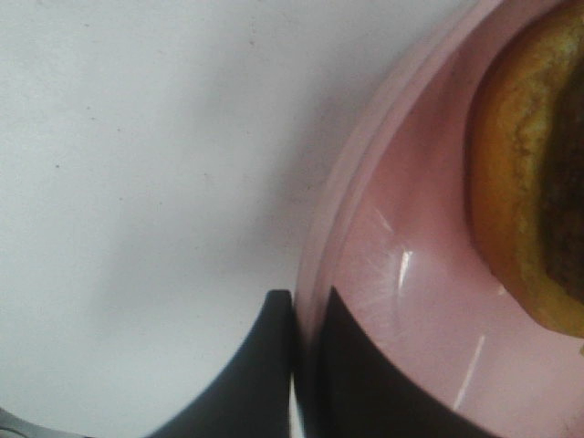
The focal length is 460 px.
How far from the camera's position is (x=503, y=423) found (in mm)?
156

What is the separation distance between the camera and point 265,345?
8.6 centimetres

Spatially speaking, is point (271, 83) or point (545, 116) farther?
point (271, 83)

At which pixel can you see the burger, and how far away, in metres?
(525, 174), 0.120 metres

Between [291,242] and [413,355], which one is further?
[291,242]

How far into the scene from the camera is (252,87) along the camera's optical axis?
15.6cm

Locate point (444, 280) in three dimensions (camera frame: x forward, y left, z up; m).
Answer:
(0.140, -0.046, -0.024)

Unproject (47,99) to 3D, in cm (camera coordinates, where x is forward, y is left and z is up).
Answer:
(14.1, 7.5, 3.1)

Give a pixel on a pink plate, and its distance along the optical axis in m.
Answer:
(401, 275), 0.135 m

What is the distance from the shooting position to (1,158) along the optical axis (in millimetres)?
142

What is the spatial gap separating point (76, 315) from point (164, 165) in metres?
0.061

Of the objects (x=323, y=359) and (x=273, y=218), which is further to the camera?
(x=273, y=218)

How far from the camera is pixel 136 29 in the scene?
0.142 m

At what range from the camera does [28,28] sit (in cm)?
13.5

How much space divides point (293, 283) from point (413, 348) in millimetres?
54

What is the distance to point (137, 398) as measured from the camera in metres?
0.174

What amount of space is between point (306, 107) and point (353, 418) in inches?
4.63

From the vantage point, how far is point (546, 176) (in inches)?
4.69

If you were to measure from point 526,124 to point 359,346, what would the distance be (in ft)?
0.242
